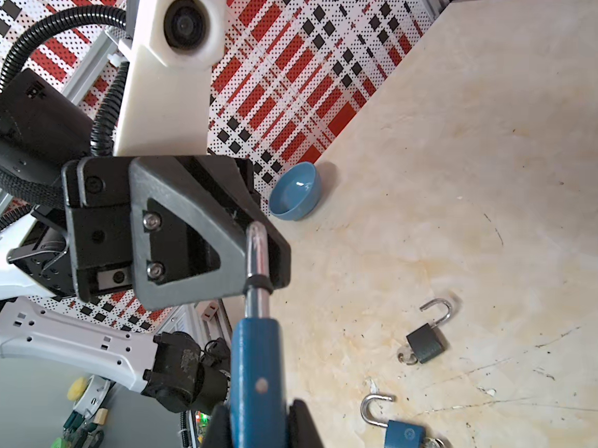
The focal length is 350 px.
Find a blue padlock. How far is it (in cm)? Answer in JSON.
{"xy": [258, 398], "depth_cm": 7.7}
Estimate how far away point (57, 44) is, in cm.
57.1
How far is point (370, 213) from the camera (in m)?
0.545
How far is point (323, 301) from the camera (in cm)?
52.1
